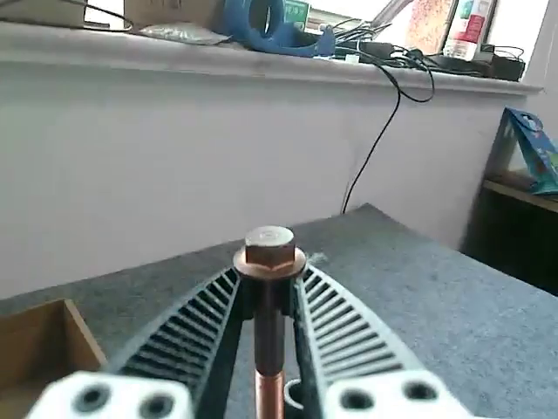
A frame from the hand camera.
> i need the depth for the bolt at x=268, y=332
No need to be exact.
12 cm.
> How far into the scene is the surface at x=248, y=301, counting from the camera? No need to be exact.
12 cm.
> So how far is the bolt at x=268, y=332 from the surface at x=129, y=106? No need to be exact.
34 cm.
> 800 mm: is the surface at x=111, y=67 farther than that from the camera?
No.
